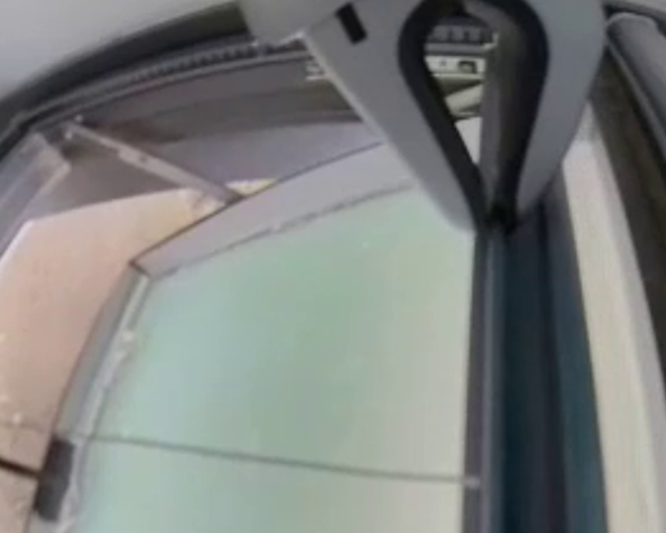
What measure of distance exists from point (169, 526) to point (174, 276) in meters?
0.463

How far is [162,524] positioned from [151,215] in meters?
1.879

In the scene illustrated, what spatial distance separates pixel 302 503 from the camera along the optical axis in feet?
0.899

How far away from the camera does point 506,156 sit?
143 mm

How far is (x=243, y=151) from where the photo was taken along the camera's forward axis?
1.929 ft

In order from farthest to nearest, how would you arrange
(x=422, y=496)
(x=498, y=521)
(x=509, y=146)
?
(x=422, y=496) → (x=509, y=146) → (x=498, y=521)

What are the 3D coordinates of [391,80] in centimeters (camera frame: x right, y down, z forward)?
(1.7, -6.5, 13.7)

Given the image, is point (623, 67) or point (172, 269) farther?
point (172, 269)

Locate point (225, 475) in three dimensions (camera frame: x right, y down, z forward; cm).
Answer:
(-11.3, 18.7, 34.4)

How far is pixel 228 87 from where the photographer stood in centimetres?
48.4

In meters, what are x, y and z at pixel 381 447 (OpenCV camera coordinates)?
(0.029, 0.131, 0.263)

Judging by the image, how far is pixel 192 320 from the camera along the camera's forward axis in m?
0.575

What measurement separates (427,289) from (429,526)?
0.675 feet

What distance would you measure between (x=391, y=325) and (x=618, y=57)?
11.26 inches

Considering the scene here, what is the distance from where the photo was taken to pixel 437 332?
0.997 ft

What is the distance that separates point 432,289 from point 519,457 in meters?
0.248

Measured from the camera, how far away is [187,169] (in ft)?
2.012

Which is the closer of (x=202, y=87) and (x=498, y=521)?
(x=498, y=521)

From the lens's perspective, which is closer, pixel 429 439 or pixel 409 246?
pixel 429 439

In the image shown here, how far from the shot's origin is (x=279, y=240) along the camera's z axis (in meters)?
0.570

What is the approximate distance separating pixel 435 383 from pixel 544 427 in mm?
175

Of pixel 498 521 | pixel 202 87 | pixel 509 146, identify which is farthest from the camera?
pixel 202 87

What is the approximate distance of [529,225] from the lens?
0.150m
